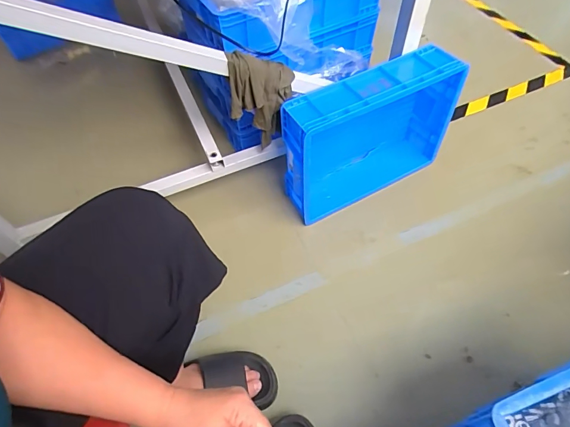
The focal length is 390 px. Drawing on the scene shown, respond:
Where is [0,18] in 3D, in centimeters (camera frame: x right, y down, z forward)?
(-36.7, -25.3, 49.4)

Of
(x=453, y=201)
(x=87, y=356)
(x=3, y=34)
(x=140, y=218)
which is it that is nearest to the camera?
(x=87, y=356)

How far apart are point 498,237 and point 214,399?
0.812 m

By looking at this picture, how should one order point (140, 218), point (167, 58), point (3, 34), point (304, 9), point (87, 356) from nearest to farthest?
point (87, 356) < point (140, 218) < point (167, 58) < point (304, 9) < point (3, 34)

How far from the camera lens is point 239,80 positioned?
710 millimetres

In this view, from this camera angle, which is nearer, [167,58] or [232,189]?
[167,58]

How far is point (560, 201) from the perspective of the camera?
3.229ft

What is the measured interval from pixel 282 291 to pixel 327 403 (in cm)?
23.9

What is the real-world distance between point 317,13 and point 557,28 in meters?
1.281

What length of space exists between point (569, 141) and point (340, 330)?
2.718 ft

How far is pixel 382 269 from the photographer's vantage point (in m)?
0.882

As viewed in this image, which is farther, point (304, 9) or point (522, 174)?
point (522, 174)

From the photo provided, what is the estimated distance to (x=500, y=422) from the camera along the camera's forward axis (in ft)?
1.430

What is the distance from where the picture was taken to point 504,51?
1.311 m

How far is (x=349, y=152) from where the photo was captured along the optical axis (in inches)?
40.66

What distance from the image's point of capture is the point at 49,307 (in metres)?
0.373

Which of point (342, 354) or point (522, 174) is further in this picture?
point (522, 174)

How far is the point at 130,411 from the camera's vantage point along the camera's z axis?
0.361m

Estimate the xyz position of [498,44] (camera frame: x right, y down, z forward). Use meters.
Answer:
(0.733, -0.579, 1.343)

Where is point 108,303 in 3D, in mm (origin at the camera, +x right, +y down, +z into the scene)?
(-195, 100, 424)

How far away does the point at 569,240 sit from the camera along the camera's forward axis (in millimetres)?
931

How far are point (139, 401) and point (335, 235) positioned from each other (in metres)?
0.631

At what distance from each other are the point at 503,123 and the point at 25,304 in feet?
3.989
